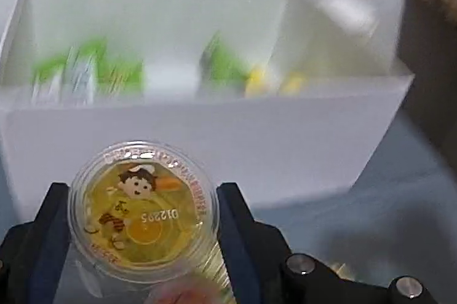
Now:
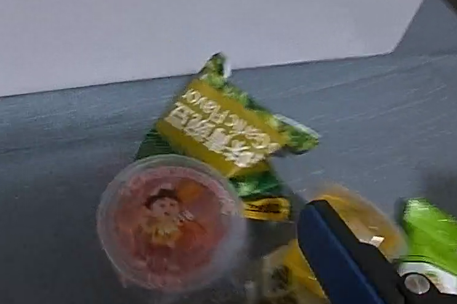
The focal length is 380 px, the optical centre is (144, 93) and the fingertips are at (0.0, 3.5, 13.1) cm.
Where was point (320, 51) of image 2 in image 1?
[293, 191]
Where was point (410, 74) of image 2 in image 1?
[367, 203]
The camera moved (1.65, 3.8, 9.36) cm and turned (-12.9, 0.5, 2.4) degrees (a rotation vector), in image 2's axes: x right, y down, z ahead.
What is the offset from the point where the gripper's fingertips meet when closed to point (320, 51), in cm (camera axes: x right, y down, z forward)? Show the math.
Match in image 1: (293, 191)
Lens distortion: too large to triangulate
Depth ≈ 20.2 cm
Right of the camera ≈ 10.2 cm
Down from the camera ≈ -2.4 cm
Offset = (right, down, depth) - fingertips = (10.2, -2.4, 20.2) - (0.0, 3.5, 13.1) = (10.2, -5.9, 7.1) cm
Would the fingertips close on that exact spot? no
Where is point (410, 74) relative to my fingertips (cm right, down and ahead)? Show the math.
Match in image 1: (367, 203)
Lens distortion: too large to triangulate
Depth ≈ 21.1 cm
Right of the camera ≈ 18.0 cm
Down from the camera ≈ -1.3 cm
Offset = (right, down, depth) - fingertips = (18.0, -1.3, 21.1) - (0.0, 3.5, 13.1) = (18.0, -4.8, 8.0) cm
Would the fingertips close on that exact spot? no
